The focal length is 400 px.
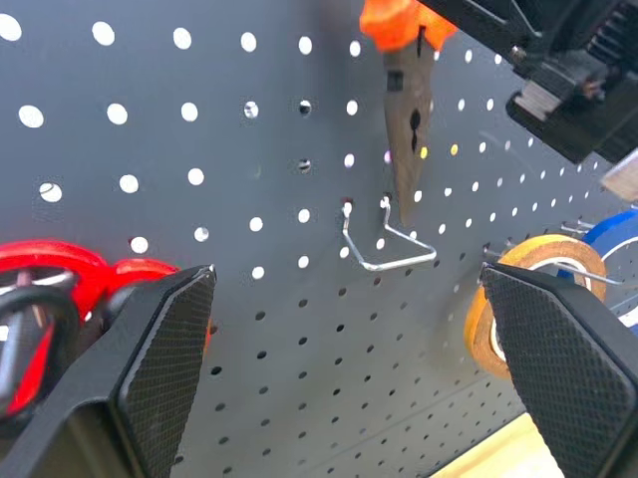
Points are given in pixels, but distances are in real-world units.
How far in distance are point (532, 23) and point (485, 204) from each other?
158 mm

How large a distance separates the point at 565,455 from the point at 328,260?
5.27 inches

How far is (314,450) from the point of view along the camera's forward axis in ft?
0.827

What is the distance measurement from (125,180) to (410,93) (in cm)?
11.0

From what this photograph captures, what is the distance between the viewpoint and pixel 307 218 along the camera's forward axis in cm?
18.1

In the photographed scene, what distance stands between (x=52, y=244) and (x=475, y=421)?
0.358 meters

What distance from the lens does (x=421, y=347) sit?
0.867 ft

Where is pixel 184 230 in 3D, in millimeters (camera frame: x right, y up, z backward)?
(-52, 4, -154)

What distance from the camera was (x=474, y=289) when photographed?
0.879ft

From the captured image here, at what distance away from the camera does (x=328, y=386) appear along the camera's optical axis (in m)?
0.233

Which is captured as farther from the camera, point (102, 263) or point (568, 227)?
point (568, 227)

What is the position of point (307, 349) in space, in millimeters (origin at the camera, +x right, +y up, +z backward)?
(-6, -58, -212)

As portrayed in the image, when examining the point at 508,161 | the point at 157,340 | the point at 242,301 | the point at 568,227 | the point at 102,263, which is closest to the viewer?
the point at 157,340

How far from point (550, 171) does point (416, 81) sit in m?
0.163

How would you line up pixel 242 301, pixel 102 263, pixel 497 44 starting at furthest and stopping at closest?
pixel 242 301, pixel 102 263, pixel 497 44

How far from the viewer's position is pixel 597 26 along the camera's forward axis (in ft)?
0.293

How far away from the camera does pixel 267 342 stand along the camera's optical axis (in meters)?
0.196

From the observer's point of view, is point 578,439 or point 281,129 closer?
point 578,439

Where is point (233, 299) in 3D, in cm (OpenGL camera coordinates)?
(-3.8, -2.6, -17.7)

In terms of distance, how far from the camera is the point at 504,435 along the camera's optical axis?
15.08 inches

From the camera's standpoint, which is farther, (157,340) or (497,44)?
(497,44)

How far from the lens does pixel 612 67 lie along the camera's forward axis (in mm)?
91

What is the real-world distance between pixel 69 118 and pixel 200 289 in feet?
0.254
